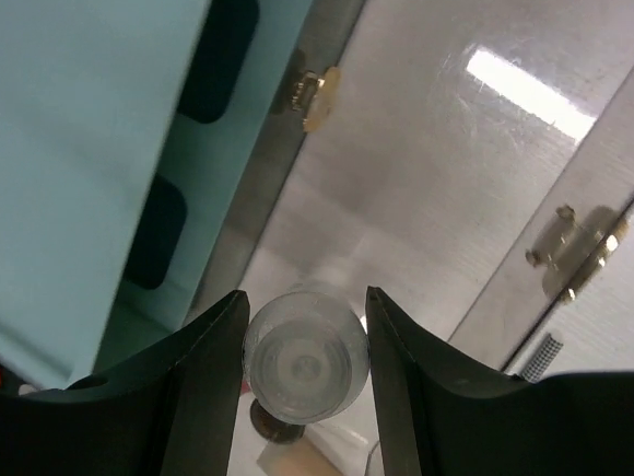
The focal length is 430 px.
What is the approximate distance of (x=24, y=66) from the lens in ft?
0.548

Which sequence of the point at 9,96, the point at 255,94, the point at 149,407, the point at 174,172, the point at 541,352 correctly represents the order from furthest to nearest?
1. the point at 541,352
2. the point at 174,172
3. the point at 255,94
4. the point at 9,96
5. the point at 149,407

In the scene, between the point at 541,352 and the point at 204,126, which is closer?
the point at 204,126

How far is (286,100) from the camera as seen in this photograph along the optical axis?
23.2cm

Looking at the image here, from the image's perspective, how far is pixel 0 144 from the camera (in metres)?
0.180

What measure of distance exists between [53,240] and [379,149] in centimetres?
19.7

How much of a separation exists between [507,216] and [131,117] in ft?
0.737

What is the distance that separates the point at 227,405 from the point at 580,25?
0.270 meters

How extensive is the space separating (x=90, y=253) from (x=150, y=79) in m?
0.076

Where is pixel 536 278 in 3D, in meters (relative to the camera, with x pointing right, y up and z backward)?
(0.139, -0.026, -0.270)

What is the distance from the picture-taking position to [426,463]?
6.5 cm

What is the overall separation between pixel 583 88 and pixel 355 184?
147 millimetres

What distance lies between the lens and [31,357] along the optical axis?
0.204m

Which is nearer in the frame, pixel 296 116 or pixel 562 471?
pixel 562 471

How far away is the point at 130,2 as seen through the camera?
147mm

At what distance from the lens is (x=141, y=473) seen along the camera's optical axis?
0.064 meters

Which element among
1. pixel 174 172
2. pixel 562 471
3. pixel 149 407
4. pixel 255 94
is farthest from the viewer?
pixel 174 172

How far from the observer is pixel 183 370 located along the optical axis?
0.081 metres

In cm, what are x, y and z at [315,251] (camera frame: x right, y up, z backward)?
(-0.1, -1.0, -32.1)

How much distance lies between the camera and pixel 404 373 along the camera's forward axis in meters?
0.079

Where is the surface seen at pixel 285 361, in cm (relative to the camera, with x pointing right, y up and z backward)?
(-0.9, -3.7, -12.8)

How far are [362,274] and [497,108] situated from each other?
14.0 cm

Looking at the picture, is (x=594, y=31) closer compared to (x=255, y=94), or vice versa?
(x=255, y=94)
